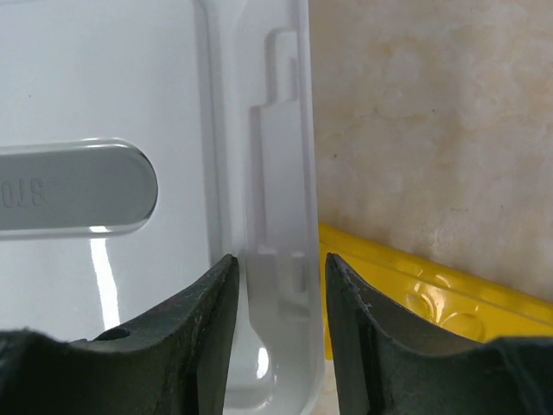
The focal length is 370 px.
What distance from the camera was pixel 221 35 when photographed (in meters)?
0.137

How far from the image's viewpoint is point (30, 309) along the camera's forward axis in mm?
152

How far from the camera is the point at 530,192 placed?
0.893 ft

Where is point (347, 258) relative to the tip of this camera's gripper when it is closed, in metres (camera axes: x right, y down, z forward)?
(0.039, 0.008, 0.064)

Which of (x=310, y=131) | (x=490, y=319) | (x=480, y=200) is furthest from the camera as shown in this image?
(x=480, y=200)

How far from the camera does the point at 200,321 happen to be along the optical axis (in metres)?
0.087

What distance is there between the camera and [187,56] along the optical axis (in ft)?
0.457

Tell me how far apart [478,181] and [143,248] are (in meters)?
0.247

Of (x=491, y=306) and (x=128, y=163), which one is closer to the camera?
(x=128, y=163)

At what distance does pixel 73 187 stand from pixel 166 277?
1.97 inches

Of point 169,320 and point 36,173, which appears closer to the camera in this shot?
point 169,320

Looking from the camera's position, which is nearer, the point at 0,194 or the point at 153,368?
the point at 153,368

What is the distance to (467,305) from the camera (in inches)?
7.91

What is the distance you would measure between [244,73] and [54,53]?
73mm

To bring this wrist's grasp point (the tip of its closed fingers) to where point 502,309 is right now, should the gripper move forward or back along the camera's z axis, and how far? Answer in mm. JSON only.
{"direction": "forward", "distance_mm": 50}

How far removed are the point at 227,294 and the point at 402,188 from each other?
209 millimetres

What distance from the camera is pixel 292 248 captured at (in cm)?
14.3

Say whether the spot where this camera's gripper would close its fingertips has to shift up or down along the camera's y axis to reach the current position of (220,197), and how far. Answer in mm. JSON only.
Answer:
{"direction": "up", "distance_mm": 25}

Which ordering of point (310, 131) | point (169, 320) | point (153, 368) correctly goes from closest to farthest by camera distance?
point (153, 368) → point (169, 320) → point (310, 131)

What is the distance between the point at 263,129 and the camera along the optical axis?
0.450 ft

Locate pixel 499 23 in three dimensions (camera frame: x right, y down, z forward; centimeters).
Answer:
(16.5, -13.6, 26.7)

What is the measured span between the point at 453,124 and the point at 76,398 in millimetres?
296

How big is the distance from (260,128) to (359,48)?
18.8 cm

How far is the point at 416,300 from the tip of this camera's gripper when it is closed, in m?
0.098

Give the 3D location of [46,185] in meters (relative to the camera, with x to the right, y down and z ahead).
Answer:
(-0.089, -0.009, 0.148)

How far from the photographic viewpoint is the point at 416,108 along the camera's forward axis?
0.281 m

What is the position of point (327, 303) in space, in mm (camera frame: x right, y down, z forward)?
(18, 34, 133)
